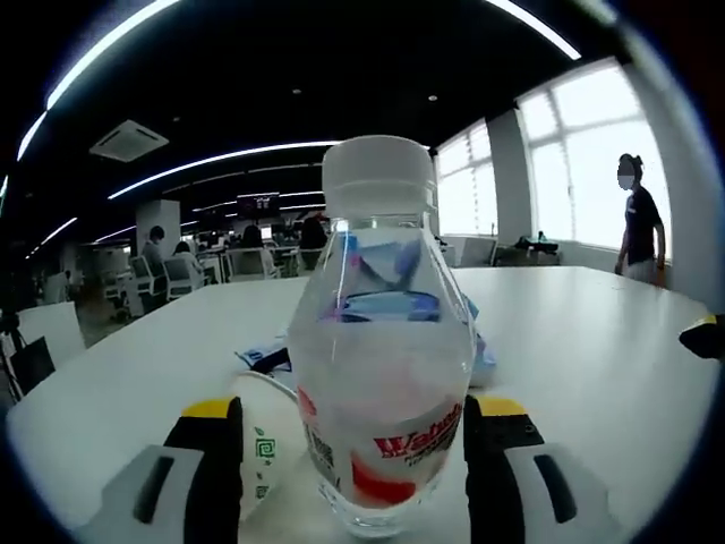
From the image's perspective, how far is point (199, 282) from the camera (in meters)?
2.608

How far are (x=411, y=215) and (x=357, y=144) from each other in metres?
0.027

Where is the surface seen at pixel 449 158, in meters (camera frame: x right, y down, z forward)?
(1.723, -2.490, 3.918)

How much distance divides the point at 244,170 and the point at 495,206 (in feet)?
17.094

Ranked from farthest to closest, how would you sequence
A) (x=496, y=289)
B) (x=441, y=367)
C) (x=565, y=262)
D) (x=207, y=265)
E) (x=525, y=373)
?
(x=207, y=265) > (x=565, y=262) > (x=496, y=289) > (x=525, y=373) > (x=441, y=367)

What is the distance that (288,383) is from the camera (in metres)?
0.220

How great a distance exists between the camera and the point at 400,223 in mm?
69

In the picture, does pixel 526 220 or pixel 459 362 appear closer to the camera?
pixel 459 362

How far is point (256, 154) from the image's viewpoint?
4101 mm

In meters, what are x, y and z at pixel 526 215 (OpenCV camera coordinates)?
(1.933, -0.835, 2.215)

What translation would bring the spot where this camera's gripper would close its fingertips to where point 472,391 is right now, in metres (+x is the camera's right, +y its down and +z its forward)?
(0.120, 0.057, 0.090)

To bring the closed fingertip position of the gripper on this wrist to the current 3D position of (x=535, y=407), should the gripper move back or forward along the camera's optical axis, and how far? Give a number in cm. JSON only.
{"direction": "forward", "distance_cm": 4.1}

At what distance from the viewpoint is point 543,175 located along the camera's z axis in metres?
1.847

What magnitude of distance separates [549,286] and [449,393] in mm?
816

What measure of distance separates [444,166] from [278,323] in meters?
4.829

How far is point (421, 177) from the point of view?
0.218ft

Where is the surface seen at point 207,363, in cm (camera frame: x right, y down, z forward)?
(-21.5, 10.7, 28.2)

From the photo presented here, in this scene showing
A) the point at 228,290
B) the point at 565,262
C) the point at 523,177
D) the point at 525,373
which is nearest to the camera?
the point at 525,373

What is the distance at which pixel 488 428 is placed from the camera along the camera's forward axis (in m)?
0.069

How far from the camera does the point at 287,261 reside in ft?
10.666

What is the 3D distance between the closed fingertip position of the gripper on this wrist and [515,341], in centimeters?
30.0

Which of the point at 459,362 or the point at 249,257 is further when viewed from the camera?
the point at 249,257

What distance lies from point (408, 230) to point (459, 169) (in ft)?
14.759

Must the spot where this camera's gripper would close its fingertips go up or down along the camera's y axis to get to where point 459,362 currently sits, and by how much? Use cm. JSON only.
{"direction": "up", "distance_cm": 2.8}

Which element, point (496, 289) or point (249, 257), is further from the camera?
point (249, 257)

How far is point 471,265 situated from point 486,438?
2579 millimetres

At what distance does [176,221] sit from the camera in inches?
158.12
